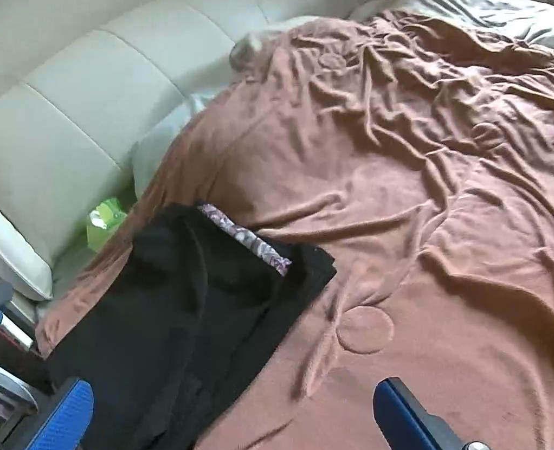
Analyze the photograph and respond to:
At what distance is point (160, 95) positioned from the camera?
688 mm

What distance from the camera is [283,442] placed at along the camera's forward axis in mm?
253

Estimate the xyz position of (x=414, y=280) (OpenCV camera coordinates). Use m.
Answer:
(0.146, 0.053, 0.340)

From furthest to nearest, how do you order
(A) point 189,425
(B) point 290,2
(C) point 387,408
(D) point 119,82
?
(B) point 290,2 → (D) point 119,82 → (A) point 189,425 → (C) point 387,408

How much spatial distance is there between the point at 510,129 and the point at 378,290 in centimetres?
33.8

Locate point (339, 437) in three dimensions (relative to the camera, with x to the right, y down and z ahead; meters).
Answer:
(0.056, 0.170, 0.240)

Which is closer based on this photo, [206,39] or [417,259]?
[417,259]

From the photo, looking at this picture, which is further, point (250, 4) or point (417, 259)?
point (250, 4)

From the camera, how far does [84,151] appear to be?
1.925ft

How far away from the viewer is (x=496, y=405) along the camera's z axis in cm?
20.8

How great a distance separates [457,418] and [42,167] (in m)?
0.719

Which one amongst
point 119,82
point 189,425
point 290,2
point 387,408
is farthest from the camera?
point 290,2

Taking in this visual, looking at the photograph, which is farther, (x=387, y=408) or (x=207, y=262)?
(x=207, y=262)

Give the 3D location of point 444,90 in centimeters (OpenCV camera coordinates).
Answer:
(28.4, -23.5, 50.1)

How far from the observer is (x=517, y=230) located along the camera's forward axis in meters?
0.323

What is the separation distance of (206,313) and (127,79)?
558 millimetres

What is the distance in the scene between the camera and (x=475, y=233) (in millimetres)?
347

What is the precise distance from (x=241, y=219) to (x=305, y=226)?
0.082 meters

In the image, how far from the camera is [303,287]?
1.176ft

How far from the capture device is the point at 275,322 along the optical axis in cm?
34.5

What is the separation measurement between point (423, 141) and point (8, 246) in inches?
28.00

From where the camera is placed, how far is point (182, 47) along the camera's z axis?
2.401 feet

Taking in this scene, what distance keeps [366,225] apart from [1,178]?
0.624 metres
